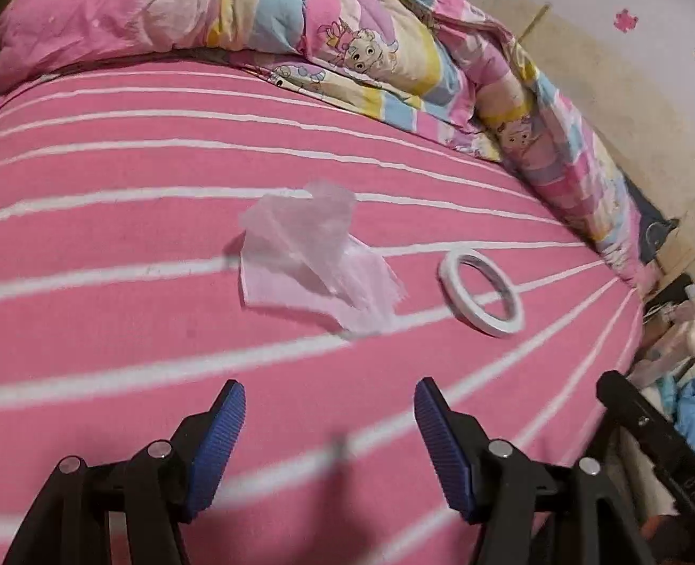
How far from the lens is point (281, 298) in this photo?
19.6 centimetres

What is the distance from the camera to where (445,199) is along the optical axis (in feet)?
1.31

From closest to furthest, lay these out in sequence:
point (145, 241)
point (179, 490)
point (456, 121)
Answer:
point (179, 490) → point (145, 241) → point (456, 121)

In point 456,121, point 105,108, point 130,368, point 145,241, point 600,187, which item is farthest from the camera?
point 600,187

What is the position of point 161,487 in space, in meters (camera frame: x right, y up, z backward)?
(-0.043, -0.047, -0.056)

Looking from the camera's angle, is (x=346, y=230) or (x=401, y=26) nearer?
(x=346, y=230)

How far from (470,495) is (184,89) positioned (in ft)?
1.38

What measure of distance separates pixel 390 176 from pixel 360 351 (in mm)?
237

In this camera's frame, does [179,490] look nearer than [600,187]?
Yes

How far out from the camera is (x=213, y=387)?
0.14m

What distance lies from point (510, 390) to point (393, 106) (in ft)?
1.44

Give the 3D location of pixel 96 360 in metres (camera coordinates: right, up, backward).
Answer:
(-0.121, -0.036, -0.122)

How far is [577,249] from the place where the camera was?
24.91 inches

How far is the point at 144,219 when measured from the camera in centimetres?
18.2

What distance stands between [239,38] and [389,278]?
15.54 inches

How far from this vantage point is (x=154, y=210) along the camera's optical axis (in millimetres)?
190

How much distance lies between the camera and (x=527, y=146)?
603 mm

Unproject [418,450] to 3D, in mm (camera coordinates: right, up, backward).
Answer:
(43, -98, -173)

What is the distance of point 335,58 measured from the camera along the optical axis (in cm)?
40.9

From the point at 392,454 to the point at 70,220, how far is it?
0.807ft

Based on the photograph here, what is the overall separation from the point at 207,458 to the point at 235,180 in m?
0.22

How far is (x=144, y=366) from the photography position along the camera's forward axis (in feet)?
0.44

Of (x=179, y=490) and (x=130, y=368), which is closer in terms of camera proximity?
(x=179, y=490)
